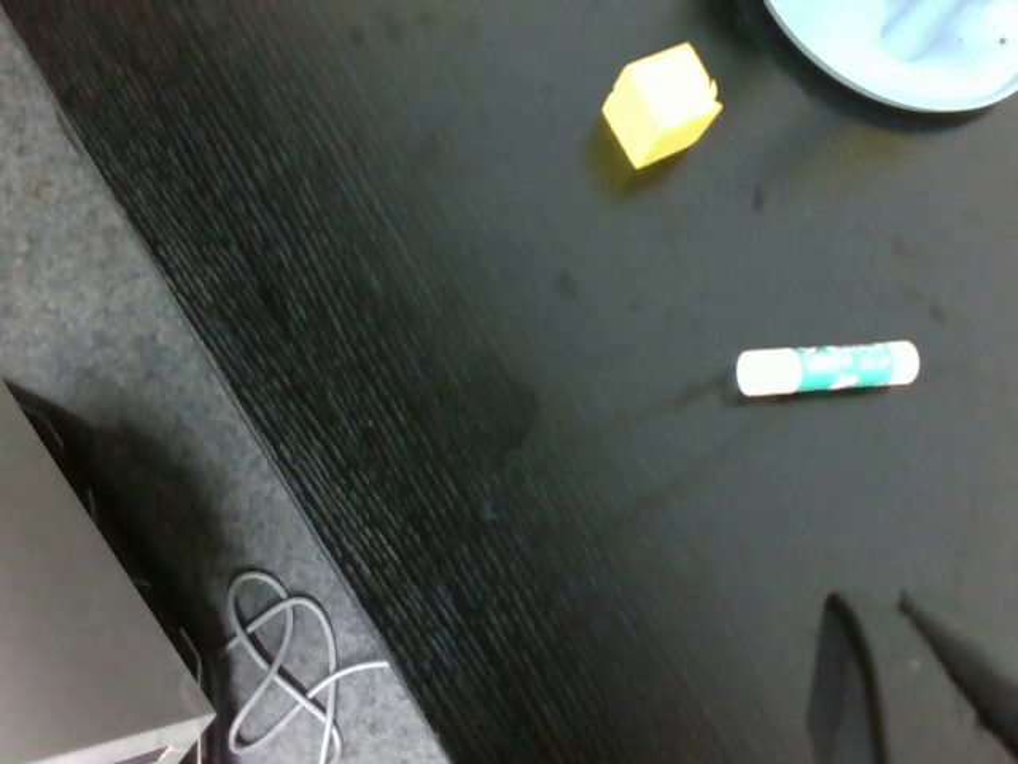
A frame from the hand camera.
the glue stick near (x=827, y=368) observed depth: 44.8 cm
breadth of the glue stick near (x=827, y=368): 2.1 cm
